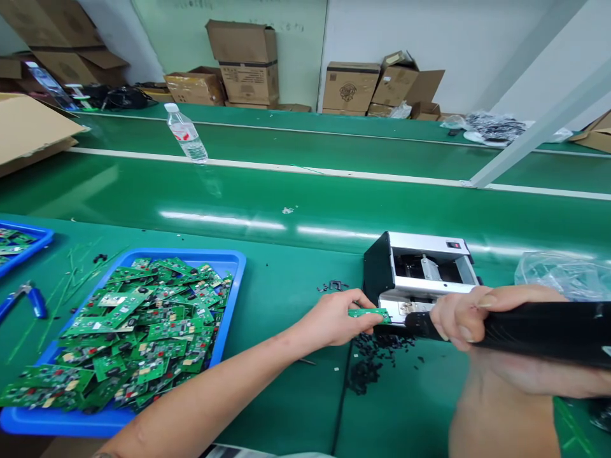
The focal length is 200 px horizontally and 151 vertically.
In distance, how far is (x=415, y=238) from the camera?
342 mm

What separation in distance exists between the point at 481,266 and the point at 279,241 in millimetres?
527

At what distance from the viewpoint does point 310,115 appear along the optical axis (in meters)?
1.14

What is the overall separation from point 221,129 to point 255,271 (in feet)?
3.78

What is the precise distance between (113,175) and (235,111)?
2.623 ft

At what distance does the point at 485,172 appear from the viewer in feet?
2.20

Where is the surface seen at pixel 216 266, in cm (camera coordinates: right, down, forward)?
(-19.5, 10.7, 43.2)

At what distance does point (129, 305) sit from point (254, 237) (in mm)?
280

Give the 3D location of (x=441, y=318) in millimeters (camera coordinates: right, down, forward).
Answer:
(117, 102, 175)

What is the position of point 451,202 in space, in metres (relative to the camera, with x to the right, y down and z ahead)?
(0.565, -0.136, 0.788)

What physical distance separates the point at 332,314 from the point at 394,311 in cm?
11.8

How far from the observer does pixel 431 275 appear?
0.31m

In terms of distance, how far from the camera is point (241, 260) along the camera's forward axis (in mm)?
412

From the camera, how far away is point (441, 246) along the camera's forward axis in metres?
0.33

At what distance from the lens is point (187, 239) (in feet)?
1.59

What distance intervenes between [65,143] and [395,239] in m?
1.24

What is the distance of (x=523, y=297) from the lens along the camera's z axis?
0.13m

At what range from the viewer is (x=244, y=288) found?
1.369 ft

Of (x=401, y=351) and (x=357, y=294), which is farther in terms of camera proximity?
(x=401, y=351)
